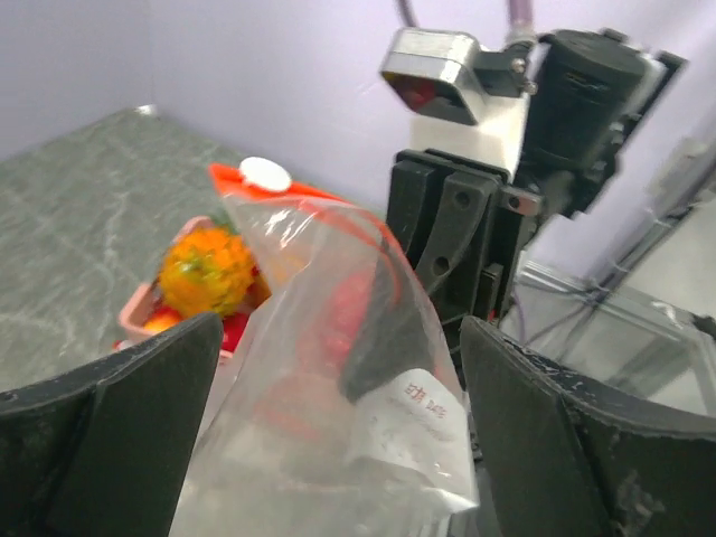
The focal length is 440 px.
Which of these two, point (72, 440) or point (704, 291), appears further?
point (704, 291)

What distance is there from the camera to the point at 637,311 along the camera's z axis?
2.834 ft

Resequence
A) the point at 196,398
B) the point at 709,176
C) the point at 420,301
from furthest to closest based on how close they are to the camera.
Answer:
the point at 709,176 → the point at 420,301 → the point at 196,398

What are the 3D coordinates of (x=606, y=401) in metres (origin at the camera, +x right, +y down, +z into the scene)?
(0.045, 0.023, 0.077)

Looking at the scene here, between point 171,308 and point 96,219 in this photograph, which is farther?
point 96,219

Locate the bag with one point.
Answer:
[337,391]

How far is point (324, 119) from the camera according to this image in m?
0.86

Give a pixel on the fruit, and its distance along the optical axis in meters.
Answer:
(207, 269), 0.449 meters

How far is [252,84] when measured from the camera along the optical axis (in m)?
0.86

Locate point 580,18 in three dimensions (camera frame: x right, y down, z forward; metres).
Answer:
(0.331, -0.375, 0.642)

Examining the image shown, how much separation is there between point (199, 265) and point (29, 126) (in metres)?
0.54

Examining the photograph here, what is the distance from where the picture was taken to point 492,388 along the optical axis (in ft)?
0.37

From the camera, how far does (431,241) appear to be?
215mm

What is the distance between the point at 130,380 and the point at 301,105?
842mm

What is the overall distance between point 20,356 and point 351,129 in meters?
0.64

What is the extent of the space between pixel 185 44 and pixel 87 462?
0.96 meters

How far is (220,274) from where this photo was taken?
45.5 cm

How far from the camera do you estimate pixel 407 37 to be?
197mm

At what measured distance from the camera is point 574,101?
0.23m
